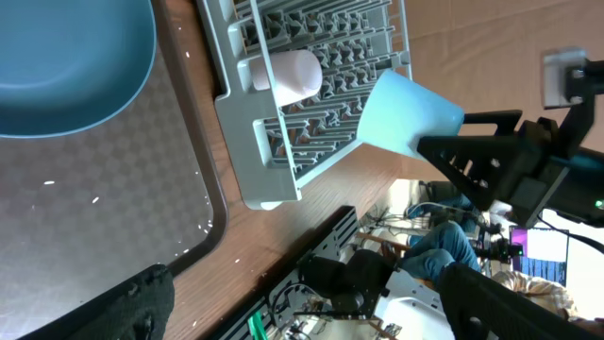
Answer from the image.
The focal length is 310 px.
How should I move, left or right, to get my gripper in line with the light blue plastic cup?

right

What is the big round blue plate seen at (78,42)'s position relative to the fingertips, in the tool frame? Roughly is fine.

206 millimetres to the left, 55 millimetres up and 228 millimetres forward

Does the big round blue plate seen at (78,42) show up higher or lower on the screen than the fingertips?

higher

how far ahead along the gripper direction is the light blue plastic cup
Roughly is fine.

202 millimetres

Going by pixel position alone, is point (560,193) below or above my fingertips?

above

